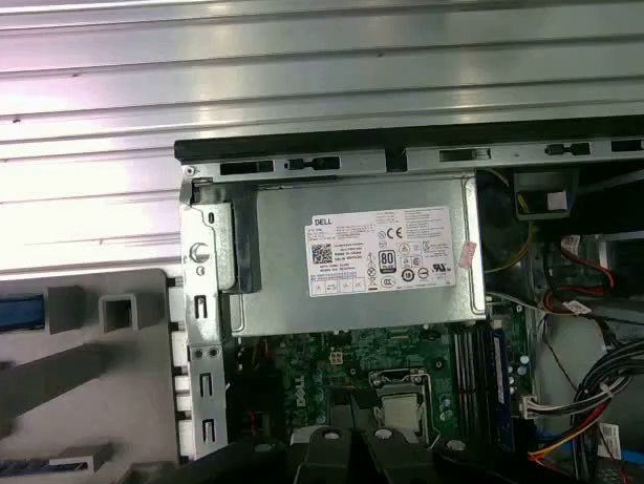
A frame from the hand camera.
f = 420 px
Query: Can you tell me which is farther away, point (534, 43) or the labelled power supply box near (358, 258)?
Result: point (534, 43)
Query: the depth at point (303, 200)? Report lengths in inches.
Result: 8.6 inches
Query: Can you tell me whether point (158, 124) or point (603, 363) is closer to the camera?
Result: point (603, 363)
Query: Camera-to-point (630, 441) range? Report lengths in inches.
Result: 14.7 inches
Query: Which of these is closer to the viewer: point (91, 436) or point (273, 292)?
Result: point (273, 292)
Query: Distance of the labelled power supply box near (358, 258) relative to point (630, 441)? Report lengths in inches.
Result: 13.9 inches
